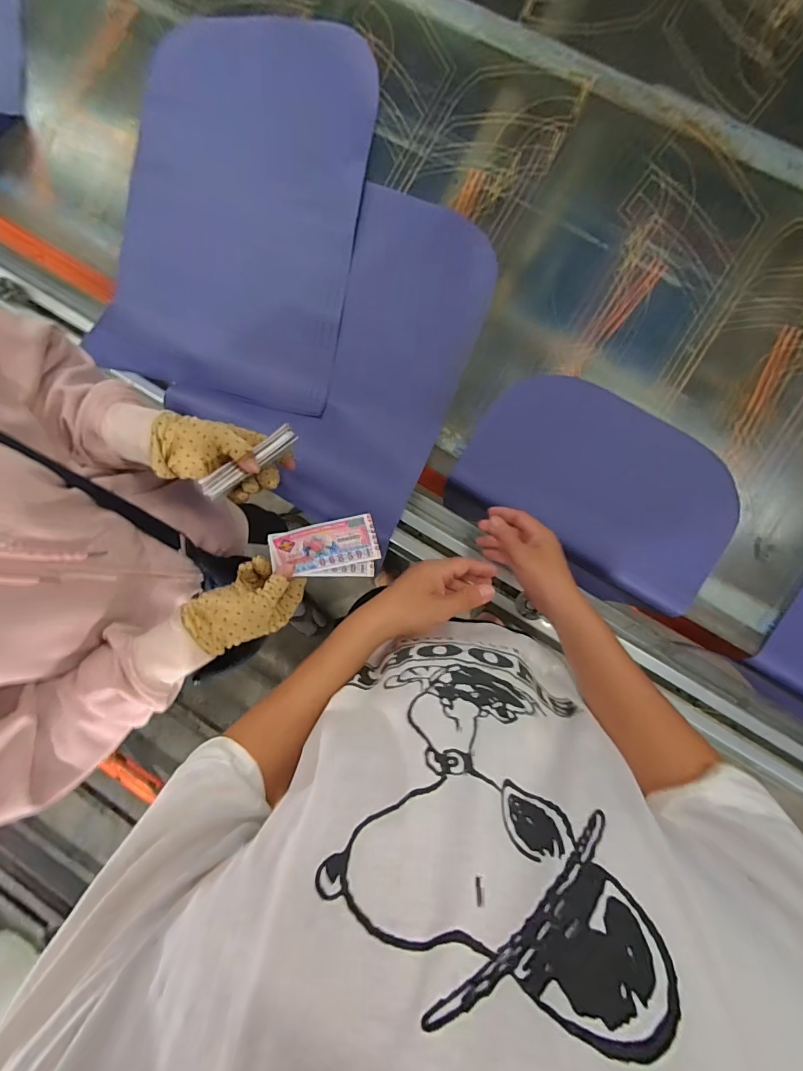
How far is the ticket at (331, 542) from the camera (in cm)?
50.7
